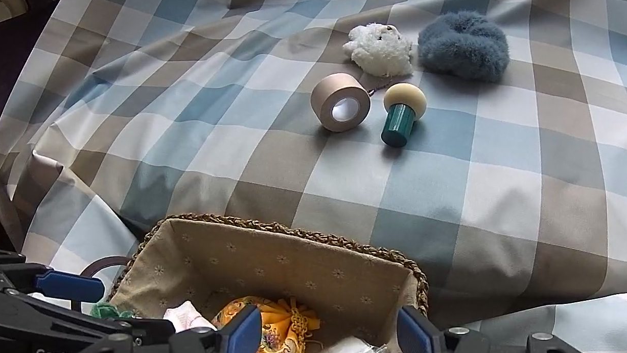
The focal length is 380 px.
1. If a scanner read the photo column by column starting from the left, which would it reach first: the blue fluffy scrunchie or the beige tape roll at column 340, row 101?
the beige tape roll
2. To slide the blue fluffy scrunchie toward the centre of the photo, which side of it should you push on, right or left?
right
